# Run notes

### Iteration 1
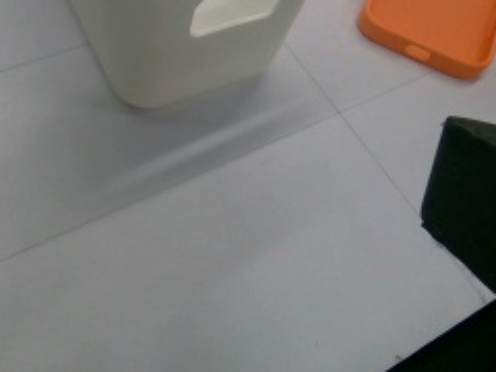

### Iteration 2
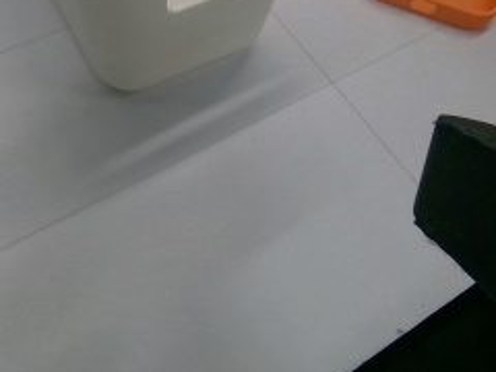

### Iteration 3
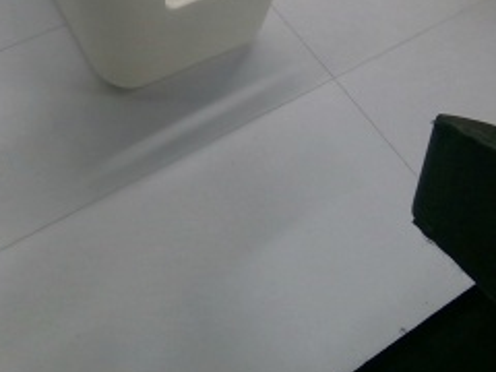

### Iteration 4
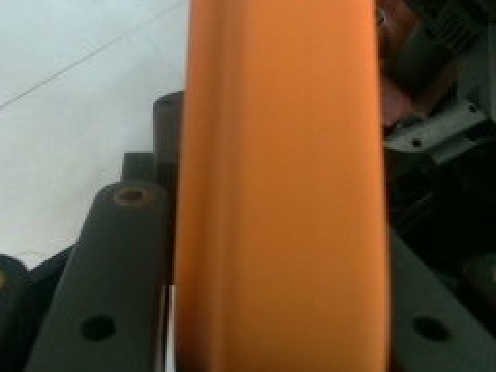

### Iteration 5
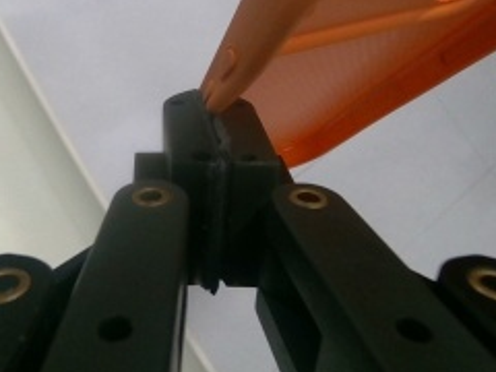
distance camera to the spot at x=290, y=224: 0.077 m.
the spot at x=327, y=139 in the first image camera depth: 0.232 m.
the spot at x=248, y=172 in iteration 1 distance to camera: 0.213 m.
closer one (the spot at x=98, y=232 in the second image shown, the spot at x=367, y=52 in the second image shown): The spot at x=98, y=232 in the second image shown.
